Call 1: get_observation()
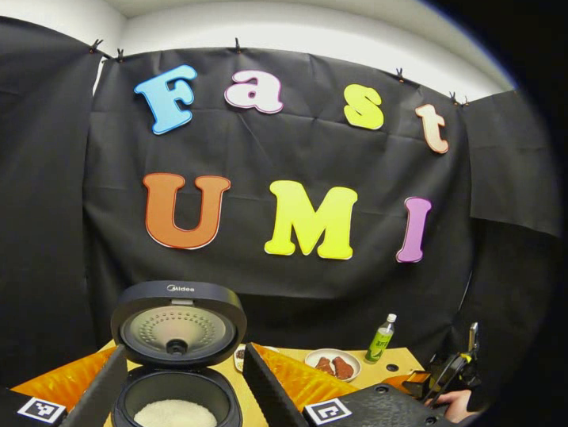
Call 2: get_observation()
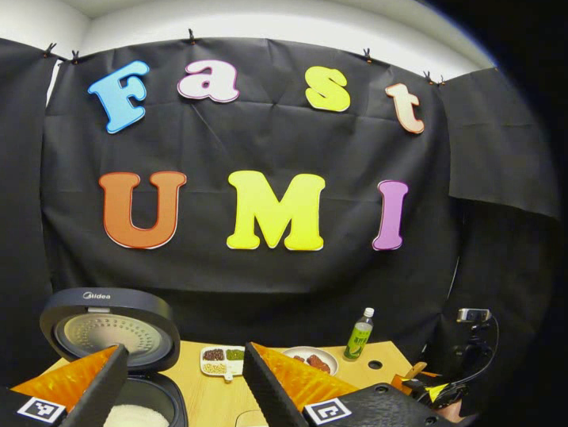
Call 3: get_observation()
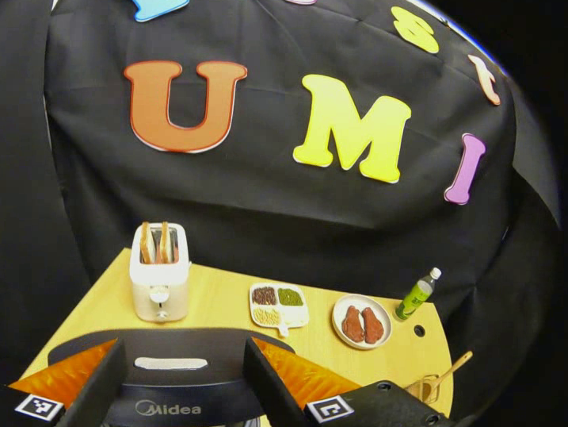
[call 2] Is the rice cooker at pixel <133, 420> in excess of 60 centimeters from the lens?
no
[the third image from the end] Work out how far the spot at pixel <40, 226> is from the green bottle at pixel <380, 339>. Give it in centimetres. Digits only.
119.0
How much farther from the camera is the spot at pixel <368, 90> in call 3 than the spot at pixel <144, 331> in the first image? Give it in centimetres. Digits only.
28.0
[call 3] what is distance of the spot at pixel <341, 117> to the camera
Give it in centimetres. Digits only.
63.9
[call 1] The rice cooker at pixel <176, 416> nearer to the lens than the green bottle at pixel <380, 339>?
yes
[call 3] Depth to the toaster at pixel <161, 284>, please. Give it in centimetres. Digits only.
38.5
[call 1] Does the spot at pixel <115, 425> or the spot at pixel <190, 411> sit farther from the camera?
spot at pixel <190, 411>
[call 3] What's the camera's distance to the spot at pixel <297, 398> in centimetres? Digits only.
8.0
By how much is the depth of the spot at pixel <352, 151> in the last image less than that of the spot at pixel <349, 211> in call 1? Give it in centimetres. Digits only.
25.9
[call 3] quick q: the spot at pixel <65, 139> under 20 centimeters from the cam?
no
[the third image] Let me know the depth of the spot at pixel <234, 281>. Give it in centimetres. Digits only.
62.7
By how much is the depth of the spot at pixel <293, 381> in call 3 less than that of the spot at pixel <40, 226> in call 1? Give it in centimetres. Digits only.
43.2
